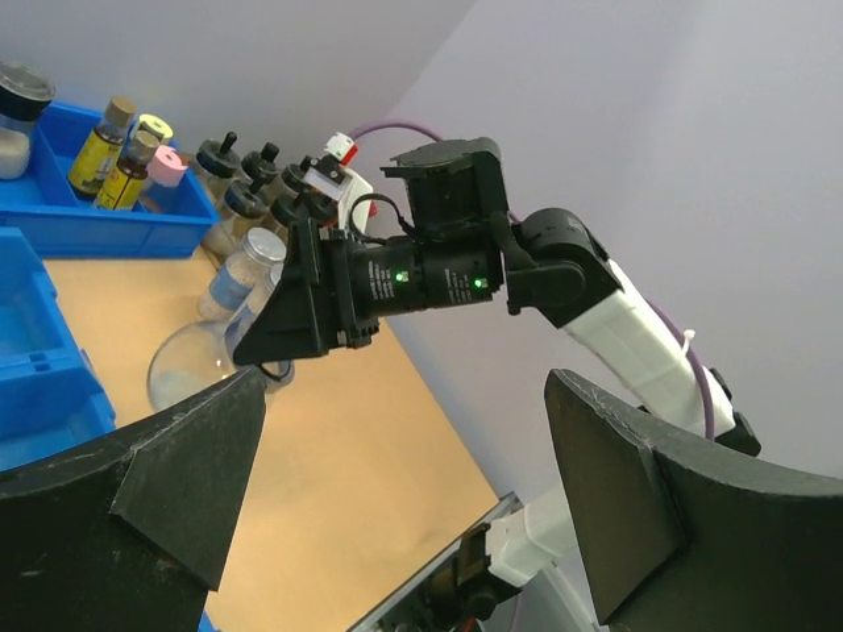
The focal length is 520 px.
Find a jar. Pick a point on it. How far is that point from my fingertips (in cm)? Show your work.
Where the fingertips would meet: at (404, 379), depth ≈ 14.9 cm
Jar: at (28, 92), depth ≈ 56.1 cm
Ahead = object depth - fingertip depth = 56.1 - 14.9 = 41.2 cm
Right of the fingertips ≈ -43.0 cm
Down from the fingertips ≈ -27.0 cm
Straight-line distance = √(ahead² + right² + down²) = √(41.2² + (-43.0)² + (-27.0)²) = 65.4 cm
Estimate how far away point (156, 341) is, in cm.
63.5
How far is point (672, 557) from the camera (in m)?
0.08
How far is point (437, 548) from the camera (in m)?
0.74
